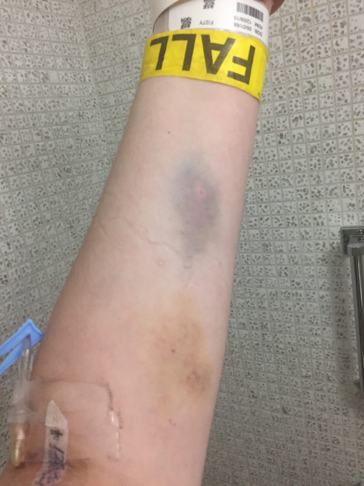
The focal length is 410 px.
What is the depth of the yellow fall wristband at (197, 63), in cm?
21.7
